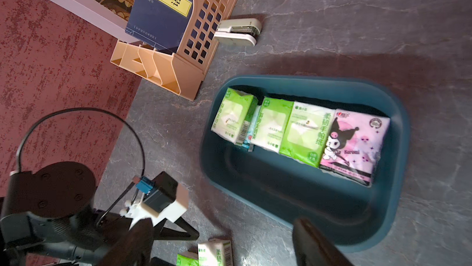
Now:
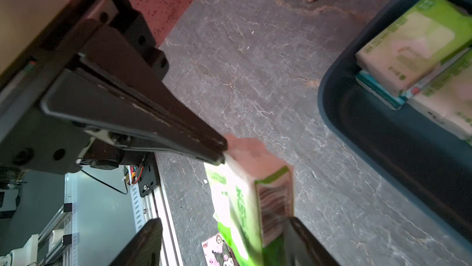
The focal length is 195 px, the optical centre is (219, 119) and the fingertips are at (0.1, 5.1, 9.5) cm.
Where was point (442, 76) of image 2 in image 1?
[256, 125]
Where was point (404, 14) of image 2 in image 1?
[222, 101]
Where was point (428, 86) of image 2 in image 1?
[253, 133]
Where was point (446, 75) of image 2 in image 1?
[257, 124]
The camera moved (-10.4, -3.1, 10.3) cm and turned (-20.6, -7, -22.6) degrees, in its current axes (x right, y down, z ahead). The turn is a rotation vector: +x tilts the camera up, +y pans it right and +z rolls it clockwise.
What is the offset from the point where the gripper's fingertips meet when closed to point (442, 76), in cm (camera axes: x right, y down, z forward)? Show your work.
Match in image 1: (256, 125)
Lens distortion: small
Corrected for the turn = (256, 125) rotated by (20.6, 7, 22.6) degrees = (292, 74)
Shift in x = 292 - 442 = -150 px
Pixels from centre = 292 - 219 = 73 px
Depth = (focal length * move right - pixels from centre * move ahead) / shift = (195 * (-10.4) - 73 * 10.3) / (-150) = (-2028 - 751.9) / (-150) = -2779.9 / (-150) = 18.5 cm
Right of the camera: about 21.2 cm
Down from the camera: about -3.8 cm
Offset = (right, down, depth) - fingertips = (21.2, -3.8, 18.5) - (0.1, 5.1, 9.5) = (21.1, -8.9, 9.0) cm
Would the fingertips close on that exact spot? no
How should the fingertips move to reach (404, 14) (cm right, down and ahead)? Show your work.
Match in image 1: (222, 101)
Lens distortion: small
Corrected for the turn = (222, 101) rotated by (20.6, 7, 22.6) degrees = (270, 34)
Shift in x = 270 - 404 = -134 px
Pixels from centre = 270 - 219 = 51 px
Depth = (focal length * move right - pixels from centre * move ahead) / shift = (195 * (-10.4) - 51 * 10.3) / (-134) = (-2028 - 525.3) / (-134) = -2553.3 / (-134) = 19.1 cm
Right of the camera: about 18.2 cm
Down from the camera: about -9.6 cm
Offset = (right, down, depth) - fingertips = (18.2, -9.6, 19.1) - (0.1, 5.1, 9.5) = (18.1, -14.7, 9.6) cm
Would the fingertips close on that exact spot? no
